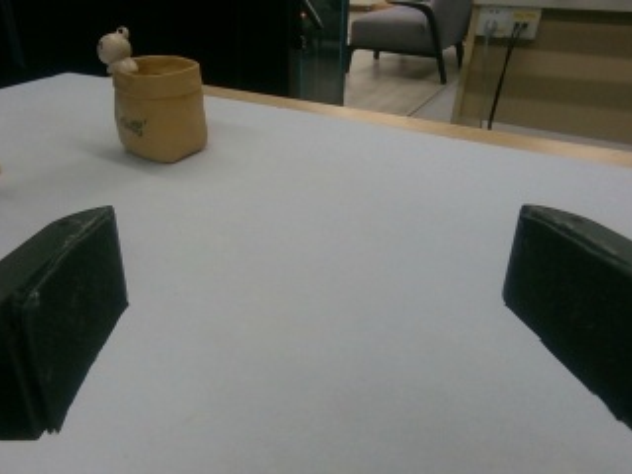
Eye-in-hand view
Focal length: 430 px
| nearer the camera, the spot at pixel (x=162, y=222) or the spot at pixel (x=465, y=174) | The spot at pixel (x=162, y=222). |
| distance from camera to the armchair near (x=403, y=30) | 321.1 centimetres. |
| farther target (the spot at pixel (x=482, y=68), the spot at pixel (x=241, y=261)) | The spot at pixel (x=482, y=68). |
| shallower of the spot at pixel (x=417, y=320) and the spot at pixel (x=316, y=46) | The spot at pixel (x=417, y=320). |
| camera range to the spot at pixel (x=362, y=455) | 16.1 centimetres. |
